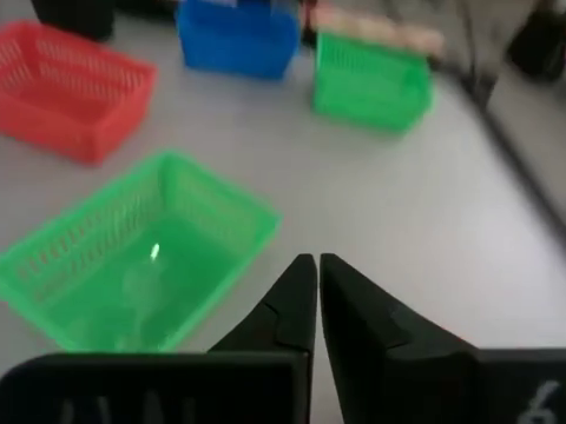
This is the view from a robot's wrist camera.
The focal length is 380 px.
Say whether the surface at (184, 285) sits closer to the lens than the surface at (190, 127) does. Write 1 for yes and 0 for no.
1

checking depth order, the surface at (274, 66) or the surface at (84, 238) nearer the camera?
The surface at (84, 238)

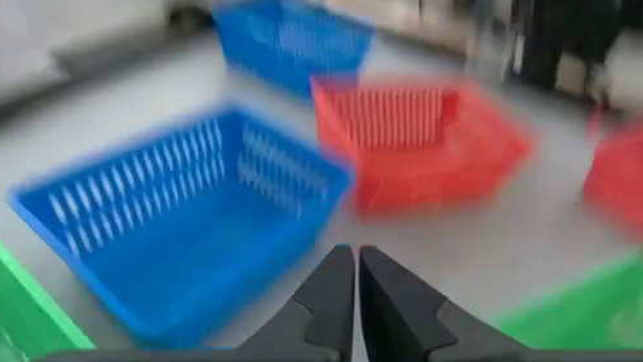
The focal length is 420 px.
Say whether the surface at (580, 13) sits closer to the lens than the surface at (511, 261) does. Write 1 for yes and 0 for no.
0

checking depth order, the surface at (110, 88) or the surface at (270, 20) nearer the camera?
The surface at (110, 88)

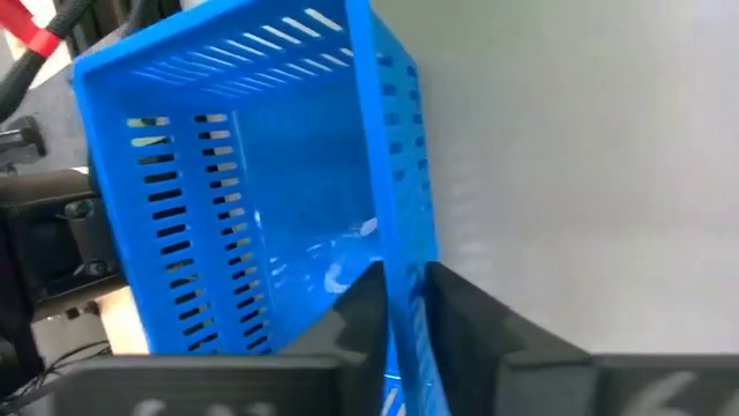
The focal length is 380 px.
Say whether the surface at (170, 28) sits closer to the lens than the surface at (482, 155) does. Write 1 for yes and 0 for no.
1

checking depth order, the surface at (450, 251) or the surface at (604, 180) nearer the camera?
The surface at (604, 180)

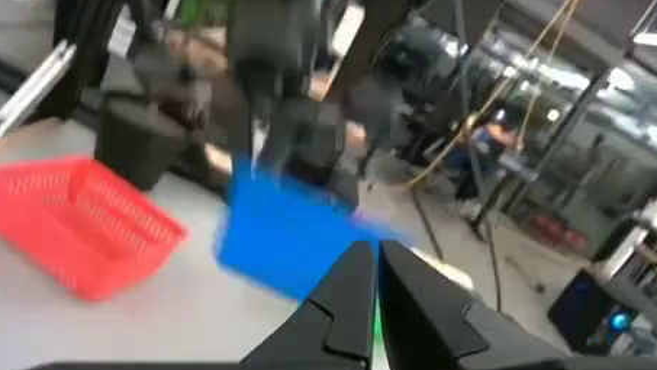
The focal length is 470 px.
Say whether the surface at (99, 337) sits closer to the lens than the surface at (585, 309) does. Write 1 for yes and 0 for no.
1

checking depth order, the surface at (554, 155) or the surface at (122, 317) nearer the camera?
The surface at (122, 317)

